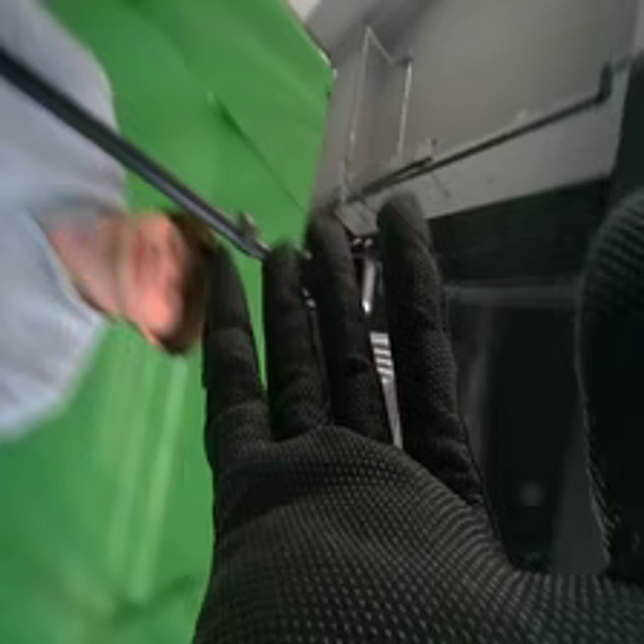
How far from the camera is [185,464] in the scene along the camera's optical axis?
124.3 centimetres

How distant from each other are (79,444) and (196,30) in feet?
2.977

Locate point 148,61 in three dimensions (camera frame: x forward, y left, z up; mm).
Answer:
(1101, 604, 496)

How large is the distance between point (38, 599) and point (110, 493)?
0.833 ft

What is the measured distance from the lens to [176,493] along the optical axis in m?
1.227

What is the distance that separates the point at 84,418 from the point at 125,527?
25.6 centimetres

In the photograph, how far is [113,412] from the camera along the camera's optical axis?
3.695 feet

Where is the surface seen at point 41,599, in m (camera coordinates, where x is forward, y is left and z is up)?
(1.043, 0.915, -0.509)

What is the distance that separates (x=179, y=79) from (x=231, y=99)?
0.188 m

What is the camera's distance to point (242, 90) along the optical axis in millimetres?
1287

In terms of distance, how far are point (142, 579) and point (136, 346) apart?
47.7 cm

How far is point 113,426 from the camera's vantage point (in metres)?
1.126

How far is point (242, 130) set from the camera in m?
1.292

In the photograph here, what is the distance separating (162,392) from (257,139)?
667 millimetres

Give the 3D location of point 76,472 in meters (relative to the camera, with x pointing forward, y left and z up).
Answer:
(1.075, 0.832, -0.288)

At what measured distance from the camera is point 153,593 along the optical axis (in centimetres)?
118.7

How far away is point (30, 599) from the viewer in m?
1.028

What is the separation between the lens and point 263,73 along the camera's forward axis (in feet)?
4.348
